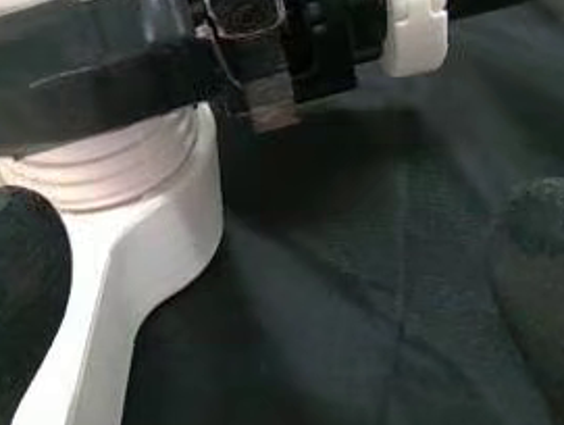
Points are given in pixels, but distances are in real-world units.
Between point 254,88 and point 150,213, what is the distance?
0.043m

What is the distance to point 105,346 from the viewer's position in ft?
0.554

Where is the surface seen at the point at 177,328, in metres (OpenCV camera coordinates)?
(-0.024, 0.026, 0.193)

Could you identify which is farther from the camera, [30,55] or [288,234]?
[288,234]

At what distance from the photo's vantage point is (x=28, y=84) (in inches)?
5.39

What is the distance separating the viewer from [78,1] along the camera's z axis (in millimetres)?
140

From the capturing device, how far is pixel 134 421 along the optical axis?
0.178 meters

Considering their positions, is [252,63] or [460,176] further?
[460,176]

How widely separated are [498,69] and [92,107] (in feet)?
0.467

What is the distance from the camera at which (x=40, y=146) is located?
0.489 feet

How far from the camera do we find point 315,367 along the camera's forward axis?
0.184m

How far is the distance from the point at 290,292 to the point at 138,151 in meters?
0.052

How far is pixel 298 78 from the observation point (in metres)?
0.164

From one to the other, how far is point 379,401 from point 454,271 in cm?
3.8

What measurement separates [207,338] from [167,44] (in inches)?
3.02

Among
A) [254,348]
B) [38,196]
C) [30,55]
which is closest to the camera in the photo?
[38,196]

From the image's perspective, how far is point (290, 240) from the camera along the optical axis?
0.209 metres

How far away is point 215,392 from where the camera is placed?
180 mm

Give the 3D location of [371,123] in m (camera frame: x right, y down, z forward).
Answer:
(0.024, -0.025, 0.235)

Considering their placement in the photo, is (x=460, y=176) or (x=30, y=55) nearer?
(x=30, y=55)

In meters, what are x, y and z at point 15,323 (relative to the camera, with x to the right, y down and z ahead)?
(-0.026, 0.011, 0.081)

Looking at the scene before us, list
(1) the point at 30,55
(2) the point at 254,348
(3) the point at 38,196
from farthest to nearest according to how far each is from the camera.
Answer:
(2) the point at 254,348
(1) the point at 30,55
(3) the point at 38,196
